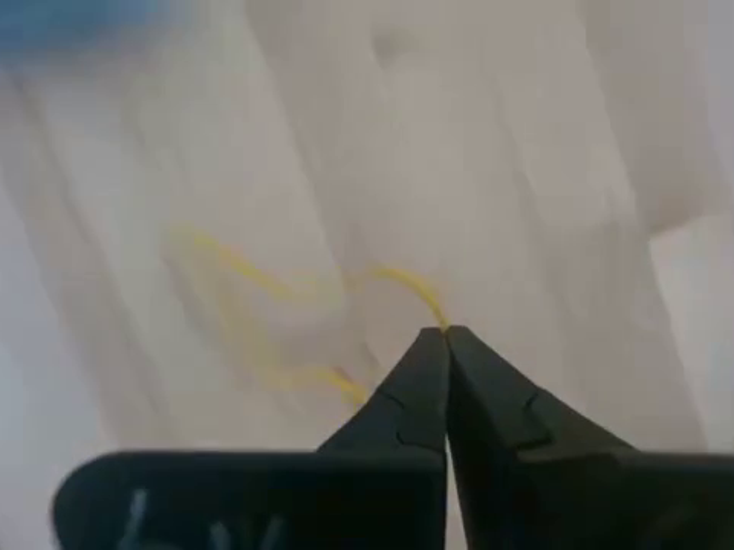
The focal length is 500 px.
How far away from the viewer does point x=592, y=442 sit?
60 millimetres
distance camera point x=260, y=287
219 millimetres
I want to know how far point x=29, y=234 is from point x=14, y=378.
62 millimetres
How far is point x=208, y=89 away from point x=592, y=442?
203 millimetres
